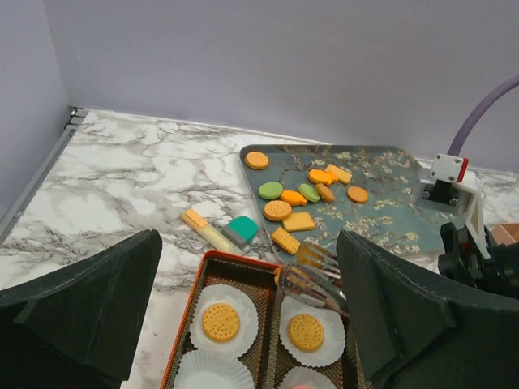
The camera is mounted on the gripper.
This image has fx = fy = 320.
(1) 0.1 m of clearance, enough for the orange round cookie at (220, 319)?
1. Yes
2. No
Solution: 1.
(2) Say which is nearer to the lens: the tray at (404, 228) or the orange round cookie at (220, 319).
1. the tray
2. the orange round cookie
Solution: 2.
